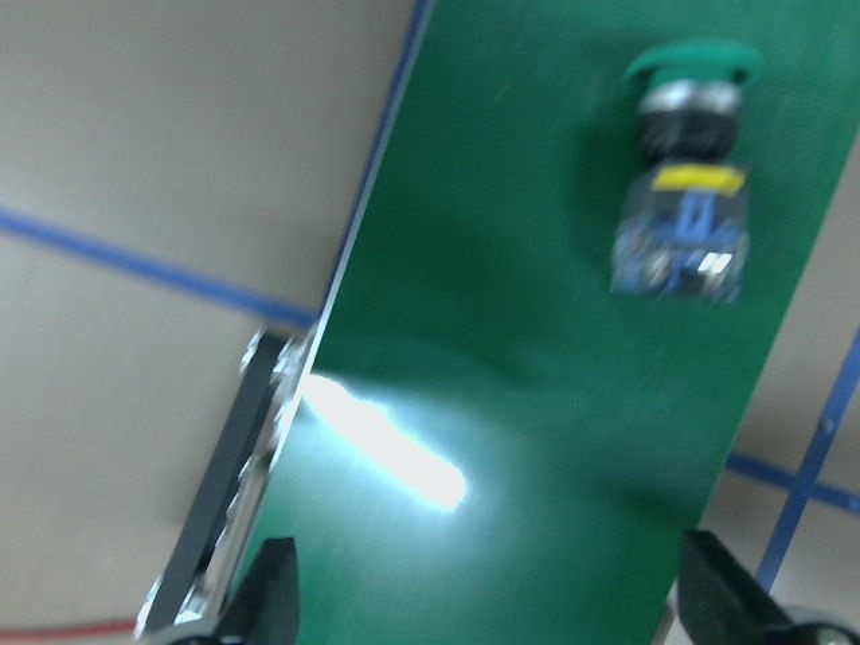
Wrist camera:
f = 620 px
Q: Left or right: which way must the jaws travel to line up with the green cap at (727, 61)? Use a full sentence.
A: Relative to the gripper, the green cap at (727, 61) is on the right.
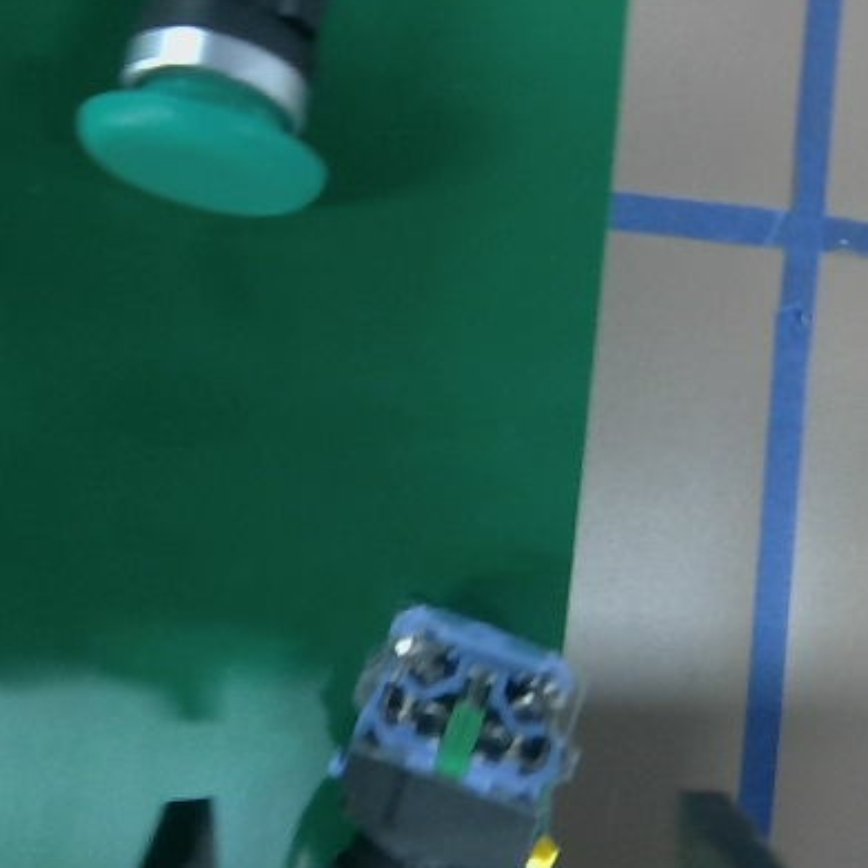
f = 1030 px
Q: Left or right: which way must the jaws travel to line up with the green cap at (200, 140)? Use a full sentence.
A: Relative to the gripper, the green cap at (200, 140) is on the left.
